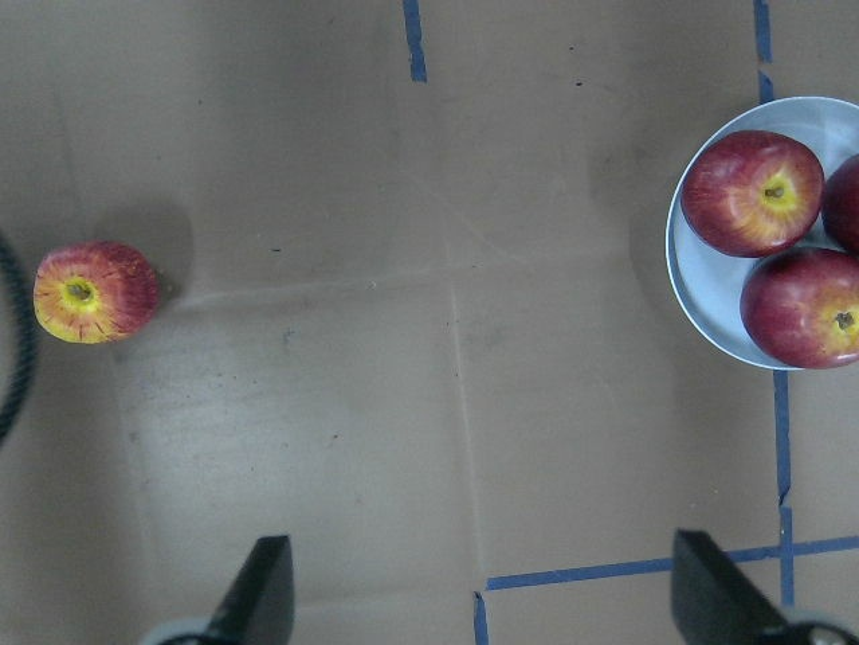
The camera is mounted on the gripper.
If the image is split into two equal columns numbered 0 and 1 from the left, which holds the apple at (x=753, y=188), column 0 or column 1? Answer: Column 1
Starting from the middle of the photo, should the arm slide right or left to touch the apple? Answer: Right
